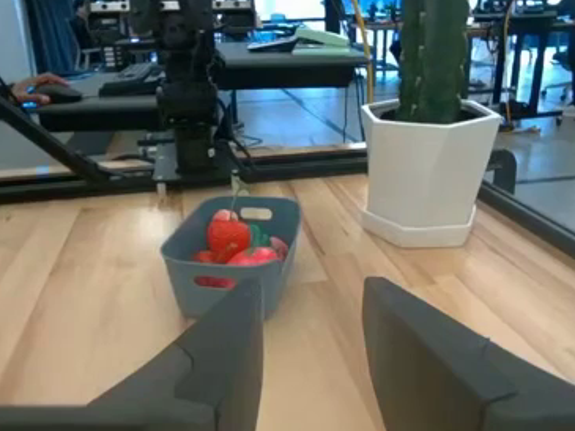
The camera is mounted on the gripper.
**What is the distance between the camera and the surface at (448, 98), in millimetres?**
Depth: 520 millimetres.

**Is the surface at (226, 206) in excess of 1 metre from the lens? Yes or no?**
no

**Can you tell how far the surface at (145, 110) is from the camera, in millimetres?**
I'd estimate 1103 millimetres.

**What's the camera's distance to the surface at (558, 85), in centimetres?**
It's 439.8 centimetres away.

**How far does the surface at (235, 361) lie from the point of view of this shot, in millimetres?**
Roughly 69 millimetres from the viewpoint.

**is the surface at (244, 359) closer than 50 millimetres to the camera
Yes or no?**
no

